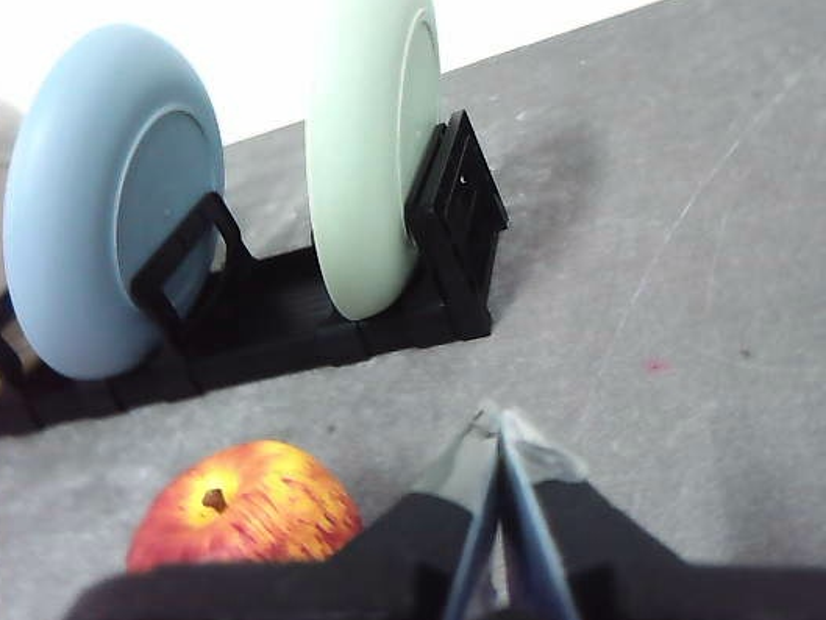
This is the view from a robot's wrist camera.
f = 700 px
Fill the blank with left or right so the sentence is correct for the camera view: 'The gripper is not to the ___ of the apple.'
left
Which half of the photo should I crop off to remove the apple, left or right?
left
